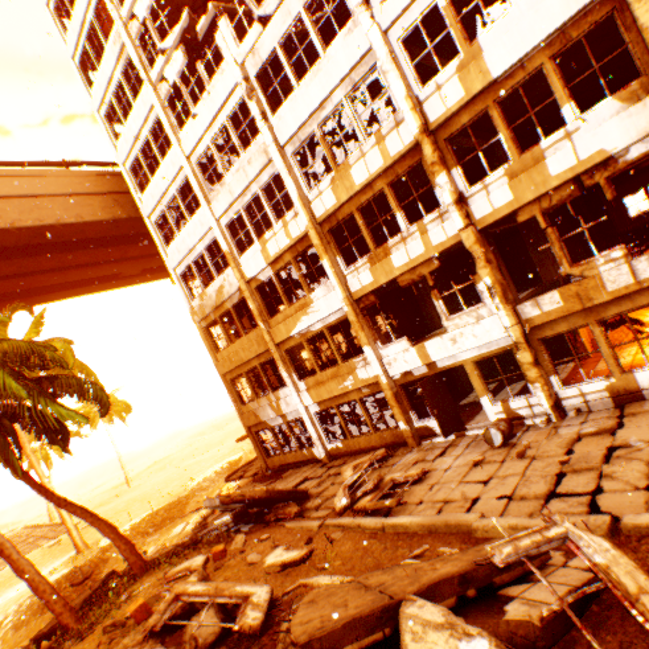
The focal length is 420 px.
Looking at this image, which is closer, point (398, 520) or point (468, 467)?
point (398, 520)

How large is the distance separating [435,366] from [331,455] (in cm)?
721

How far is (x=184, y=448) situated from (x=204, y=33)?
202ft

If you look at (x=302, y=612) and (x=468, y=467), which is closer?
(x=302, y=612)

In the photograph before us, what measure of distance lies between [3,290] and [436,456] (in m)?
27.9

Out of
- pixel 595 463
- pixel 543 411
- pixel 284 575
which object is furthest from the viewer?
pixel 543 411

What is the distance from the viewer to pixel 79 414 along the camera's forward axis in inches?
537

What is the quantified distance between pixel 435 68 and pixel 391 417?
555 inches

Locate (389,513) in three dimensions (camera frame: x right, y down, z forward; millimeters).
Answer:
(1686, 4894, 10554)

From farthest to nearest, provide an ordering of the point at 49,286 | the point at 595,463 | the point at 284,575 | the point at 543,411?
the point at 49,286 > the point at 543,411 > the point at 284,575 > the point at 595,463

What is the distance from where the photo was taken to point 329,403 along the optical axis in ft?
57.4

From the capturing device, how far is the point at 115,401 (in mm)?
49493

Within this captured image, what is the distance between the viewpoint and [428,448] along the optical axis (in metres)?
13.9

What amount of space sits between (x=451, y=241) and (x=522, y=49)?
4.60m

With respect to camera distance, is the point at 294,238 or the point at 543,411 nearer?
the point at 543,411

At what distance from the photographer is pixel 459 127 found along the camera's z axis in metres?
11.4

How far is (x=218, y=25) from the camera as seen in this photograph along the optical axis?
16758 millimetres

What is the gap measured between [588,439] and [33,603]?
24.8 metres

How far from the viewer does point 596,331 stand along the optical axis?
34.0ft

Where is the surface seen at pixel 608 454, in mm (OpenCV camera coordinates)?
(5923, 2713, 8427)

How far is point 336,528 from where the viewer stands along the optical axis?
36.1 ft

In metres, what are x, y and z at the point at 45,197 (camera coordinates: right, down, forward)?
(-14.25, -6.41, 22.71)

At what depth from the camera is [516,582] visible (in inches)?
226
